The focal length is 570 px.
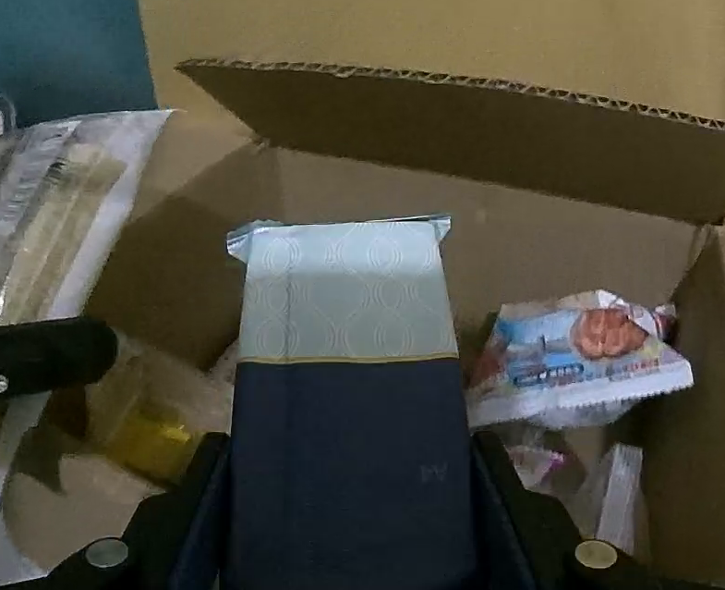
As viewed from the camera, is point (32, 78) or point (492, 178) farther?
point (32, 78)

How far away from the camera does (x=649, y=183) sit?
22.4 cm

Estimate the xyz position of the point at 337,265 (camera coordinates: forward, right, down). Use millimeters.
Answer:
(133, -6, -7)

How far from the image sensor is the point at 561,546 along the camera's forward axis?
7.6 centimetres

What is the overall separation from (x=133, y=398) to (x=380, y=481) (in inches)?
5.45

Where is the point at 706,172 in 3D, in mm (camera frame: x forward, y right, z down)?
(192, 137, -48)

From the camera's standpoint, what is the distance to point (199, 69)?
0.769ft

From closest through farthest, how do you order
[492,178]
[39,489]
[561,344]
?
[39,489] < [561,344] < [492,178]

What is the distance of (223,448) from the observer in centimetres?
10.3

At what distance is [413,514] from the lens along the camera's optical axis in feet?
0.306

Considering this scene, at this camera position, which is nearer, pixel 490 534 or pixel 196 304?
pixel 490 534

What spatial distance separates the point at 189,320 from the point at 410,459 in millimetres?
227

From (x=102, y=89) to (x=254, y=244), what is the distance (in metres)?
0.302

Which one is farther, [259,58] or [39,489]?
[259,58]

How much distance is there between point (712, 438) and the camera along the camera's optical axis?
17.4 cm

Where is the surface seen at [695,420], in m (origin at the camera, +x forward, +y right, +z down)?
(0.197, 0.135, 0.050)

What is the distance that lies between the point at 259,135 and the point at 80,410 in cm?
19.8

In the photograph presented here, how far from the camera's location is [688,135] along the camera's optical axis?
0.170m

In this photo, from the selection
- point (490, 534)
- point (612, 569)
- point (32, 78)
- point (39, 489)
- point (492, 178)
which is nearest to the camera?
point (612, 569)

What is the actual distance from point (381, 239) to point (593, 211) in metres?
0.180

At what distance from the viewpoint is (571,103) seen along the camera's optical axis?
0.587ft

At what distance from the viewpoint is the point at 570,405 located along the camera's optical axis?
227mm

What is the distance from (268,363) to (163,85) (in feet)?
0.902
